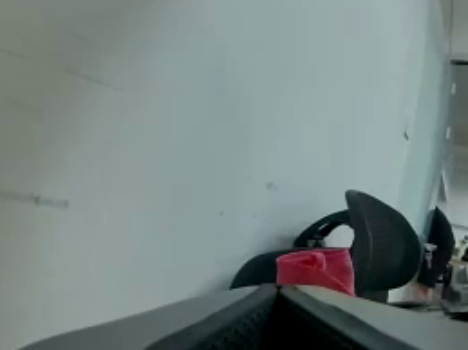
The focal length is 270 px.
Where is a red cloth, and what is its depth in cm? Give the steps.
Pixel: (306, 267)
Edges: (276, 267), (352, 272)
Apparent size = sqrt((352 - 276)**2 + (272 - 267)**2) = 76 px
True size ~ 6.8 cm
Depth = focal length * true size / apparent size = 270 * 6.8 / 76 = 24.2 cm
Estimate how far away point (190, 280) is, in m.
0.294
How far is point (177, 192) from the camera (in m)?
0.276
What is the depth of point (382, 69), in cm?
72.7
